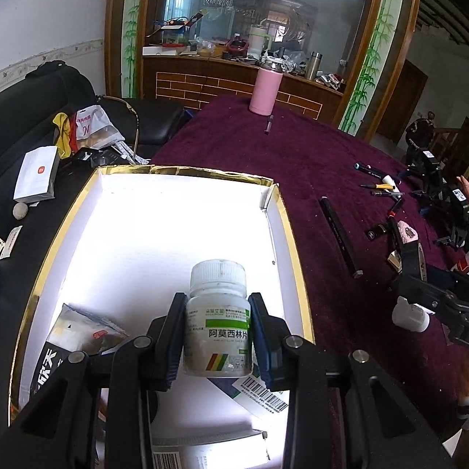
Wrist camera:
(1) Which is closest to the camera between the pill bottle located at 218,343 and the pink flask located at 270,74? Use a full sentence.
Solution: Of the pink flask located at 270,74 and the pill bottle located at 218,343, the one nearer the lens is the pill bottle.
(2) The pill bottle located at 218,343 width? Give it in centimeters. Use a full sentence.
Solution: To fit around the pill bottle located at 218,343, the fingers should spread 3.0 centimeters.
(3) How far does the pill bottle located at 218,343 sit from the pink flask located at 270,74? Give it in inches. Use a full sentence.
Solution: A string stretched from the pink flask located at 270,74 to the pill bottle located at 218,343 would measure 24.7 inches.
